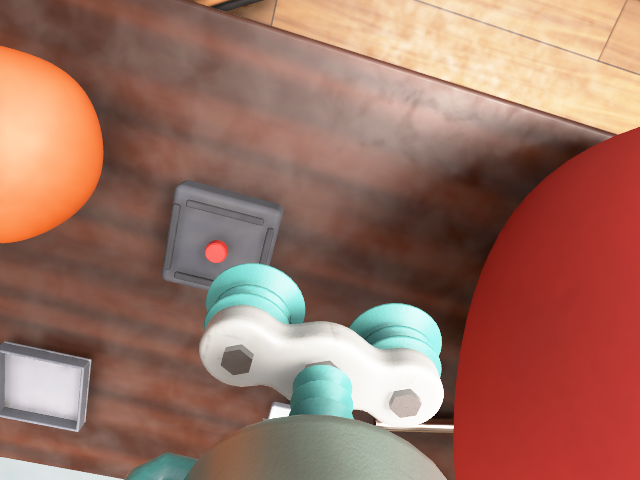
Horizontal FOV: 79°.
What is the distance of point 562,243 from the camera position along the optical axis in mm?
167

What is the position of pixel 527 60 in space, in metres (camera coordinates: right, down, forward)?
(0.528, -0.457, 0.988)

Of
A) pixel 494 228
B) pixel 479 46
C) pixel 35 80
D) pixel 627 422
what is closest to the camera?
pixel 627 422

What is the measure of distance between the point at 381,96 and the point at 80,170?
0.753 feet

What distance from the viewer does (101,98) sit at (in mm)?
319

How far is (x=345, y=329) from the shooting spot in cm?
10.9

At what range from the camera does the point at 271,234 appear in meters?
0.321

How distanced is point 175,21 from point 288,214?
0.580 ft

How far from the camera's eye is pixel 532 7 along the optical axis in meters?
0.948

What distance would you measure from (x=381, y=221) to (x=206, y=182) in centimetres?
16.2

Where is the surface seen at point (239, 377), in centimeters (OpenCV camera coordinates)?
(-2.2, 3.8, 10.8)

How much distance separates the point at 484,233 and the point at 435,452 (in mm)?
272

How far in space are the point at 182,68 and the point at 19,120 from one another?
0.431 feet

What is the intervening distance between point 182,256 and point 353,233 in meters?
0.153

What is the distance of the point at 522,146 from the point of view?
1.106ft

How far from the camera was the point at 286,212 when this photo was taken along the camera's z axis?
0.354 metres

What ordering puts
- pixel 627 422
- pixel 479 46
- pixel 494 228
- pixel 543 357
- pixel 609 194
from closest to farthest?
1. pixel 627 422
2. pixel 543 357
3. pixel 609 194
4. pixel 494 228
5. pixel 479 46

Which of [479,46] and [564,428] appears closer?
[564,428]

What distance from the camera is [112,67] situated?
31.2cm

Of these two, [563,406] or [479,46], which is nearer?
[563,406]

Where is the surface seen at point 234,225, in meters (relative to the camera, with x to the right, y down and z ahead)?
(-0.071, -0.012, 0.323)

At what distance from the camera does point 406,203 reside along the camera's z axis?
1.158 feet

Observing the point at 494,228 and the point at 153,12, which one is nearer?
the point at 153,12
